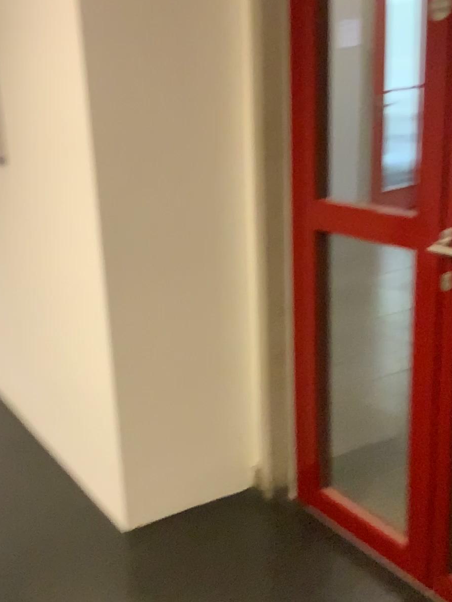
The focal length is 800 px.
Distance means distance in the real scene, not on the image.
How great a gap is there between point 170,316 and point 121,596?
0.89 meters

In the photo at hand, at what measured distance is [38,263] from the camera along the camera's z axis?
2731 mm

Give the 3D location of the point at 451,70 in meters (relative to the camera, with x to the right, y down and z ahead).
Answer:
(0.52, -0.54, 1.90)

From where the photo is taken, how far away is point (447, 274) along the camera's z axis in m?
2.03

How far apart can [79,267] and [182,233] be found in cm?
35

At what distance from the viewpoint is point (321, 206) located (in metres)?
2.37

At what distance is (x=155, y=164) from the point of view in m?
2.47

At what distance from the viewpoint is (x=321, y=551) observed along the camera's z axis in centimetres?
261

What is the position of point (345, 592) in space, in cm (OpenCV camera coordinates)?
(35, 87, 240)

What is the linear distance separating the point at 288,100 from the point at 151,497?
1.41 metres

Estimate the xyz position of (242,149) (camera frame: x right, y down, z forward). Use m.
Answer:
(0.05, -0.49, 2.60)

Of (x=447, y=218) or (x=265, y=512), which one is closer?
(x=447, y=218)

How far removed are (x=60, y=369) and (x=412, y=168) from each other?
1403 mm

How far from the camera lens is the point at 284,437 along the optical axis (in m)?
2.76

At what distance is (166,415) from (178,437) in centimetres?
11

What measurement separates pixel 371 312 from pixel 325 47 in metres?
0.98

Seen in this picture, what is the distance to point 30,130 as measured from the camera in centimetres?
254

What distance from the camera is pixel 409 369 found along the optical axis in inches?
84.6

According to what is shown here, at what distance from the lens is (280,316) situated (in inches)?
103
